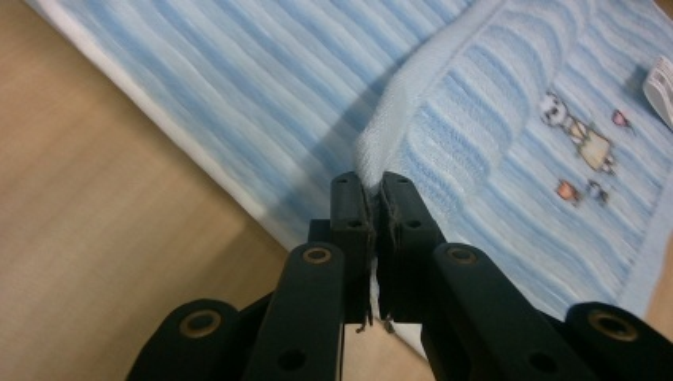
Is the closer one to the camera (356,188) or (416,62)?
(356,188)

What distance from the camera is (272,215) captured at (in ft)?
0.399

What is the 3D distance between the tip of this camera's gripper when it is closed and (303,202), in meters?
0.022

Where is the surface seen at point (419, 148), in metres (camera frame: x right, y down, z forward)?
(0.032, -0.016, 0.129)

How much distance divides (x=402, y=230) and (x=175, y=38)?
0.368 feet

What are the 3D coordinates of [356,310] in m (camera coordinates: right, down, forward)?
(0.005, 0.029, 0.082)

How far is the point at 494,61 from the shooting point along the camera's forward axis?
6.32 inches

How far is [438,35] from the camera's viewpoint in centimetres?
16.0

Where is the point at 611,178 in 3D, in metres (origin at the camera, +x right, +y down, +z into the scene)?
(0.137, -0.006, 0.168)

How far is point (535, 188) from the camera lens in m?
0.149

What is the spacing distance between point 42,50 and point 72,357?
0.101 m

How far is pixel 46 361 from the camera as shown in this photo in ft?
0.314

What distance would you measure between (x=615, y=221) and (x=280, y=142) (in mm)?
161

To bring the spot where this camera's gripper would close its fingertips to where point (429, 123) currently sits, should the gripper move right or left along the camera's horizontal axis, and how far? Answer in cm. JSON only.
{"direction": "right", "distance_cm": 2.6}

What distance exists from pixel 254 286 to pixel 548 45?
0.186 metres

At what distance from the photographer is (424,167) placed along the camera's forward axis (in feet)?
0.417

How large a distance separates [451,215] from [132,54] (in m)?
0.130

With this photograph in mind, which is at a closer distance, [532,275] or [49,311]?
[49,311]

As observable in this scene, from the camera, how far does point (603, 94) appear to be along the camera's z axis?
18.2cm

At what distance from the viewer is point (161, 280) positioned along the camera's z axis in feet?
0.357

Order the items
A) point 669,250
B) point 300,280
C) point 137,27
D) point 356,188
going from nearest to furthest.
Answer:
point 300,280, point 356,188, point 137,27, point 669,250

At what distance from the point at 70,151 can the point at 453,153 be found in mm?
134

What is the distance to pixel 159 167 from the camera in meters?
0.118

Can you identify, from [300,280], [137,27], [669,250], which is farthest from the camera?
[669,250]

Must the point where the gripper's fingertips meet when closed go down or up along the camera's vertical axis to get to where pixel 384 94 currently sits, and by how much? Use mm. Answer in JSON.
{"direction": "up", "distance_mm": 44}

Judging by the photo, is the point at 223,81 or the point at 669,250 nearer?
the point at 223,81

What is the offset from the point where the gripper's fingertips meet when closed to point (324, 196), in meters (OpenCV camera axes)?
(-0.014, -0.005, 0.003)
